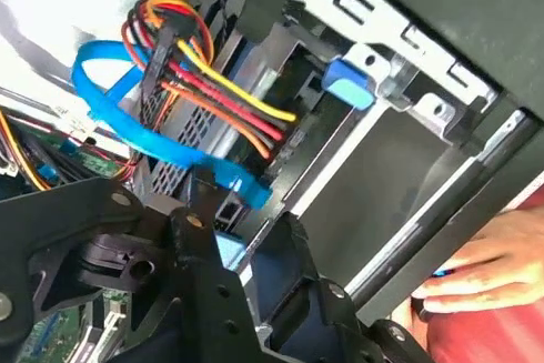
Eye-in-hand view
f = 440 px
### Determine the length of the blue latch at 342,79.
About 0.018m.

